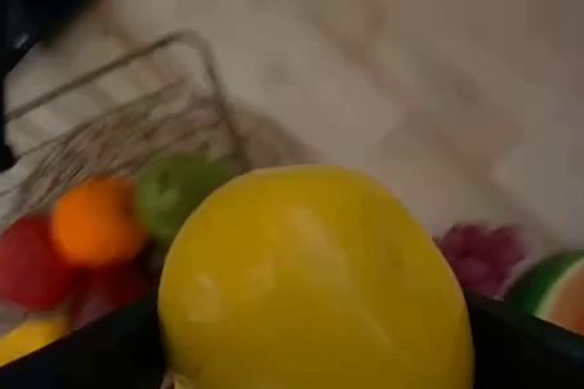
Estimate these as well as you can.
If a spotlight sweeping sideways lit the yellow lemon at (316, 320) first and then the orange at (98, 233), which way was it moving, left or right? left
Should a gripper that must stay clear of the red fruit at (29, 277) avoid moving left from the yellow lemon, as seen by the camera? yes
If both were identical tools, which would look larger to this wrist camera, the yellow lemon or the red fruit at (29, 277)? the yellow lemon
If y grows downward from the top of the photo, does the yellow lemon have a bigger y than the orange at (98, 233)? yes
